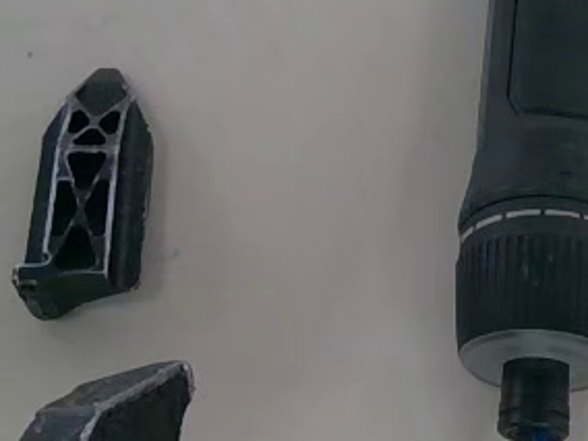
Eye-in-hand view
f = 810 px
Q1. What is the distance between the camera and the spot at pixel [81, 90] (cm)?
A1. The spot at pixel [81, 90] sits about 21.7 cm away.

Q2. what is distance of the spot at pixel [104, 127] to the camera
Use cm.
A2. It's roughly 21.2 cm from the lens.

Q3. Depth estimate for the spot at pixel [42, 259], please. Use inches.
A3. Maybe 7.7 in.

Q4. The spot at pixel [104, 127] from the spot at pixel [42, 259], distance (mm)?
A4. Somewhere around 38 mm.

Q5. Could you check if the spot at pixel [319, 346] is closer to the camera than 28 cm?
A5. Yes.

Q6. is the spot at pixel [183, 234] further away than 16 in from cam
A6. No.

